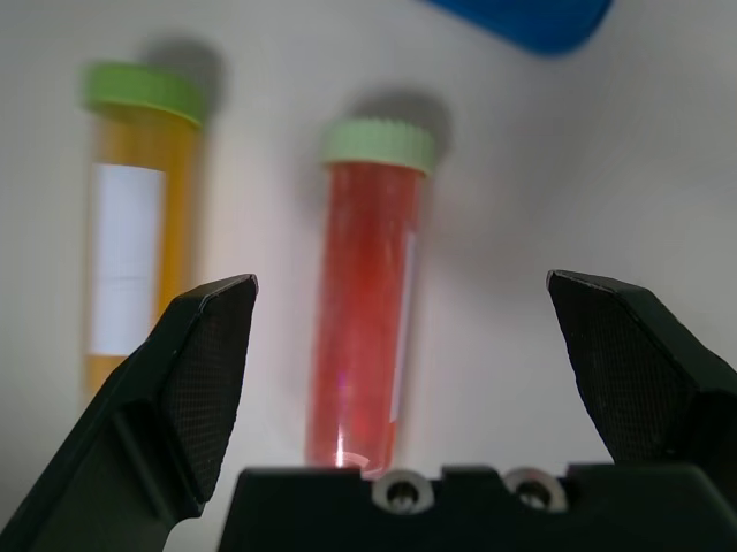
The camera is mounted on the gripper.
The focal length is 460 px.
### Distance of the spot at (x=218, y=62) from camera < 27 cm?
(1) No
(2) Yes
2

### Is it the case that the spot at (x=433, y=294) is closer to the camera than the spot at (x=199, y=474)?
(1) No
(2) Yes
1

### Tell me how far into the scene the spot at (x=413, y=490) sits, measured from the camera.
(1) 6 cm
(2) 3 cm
1

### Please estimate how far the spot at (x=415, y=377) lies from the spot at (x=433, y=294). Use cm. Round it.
3 cm

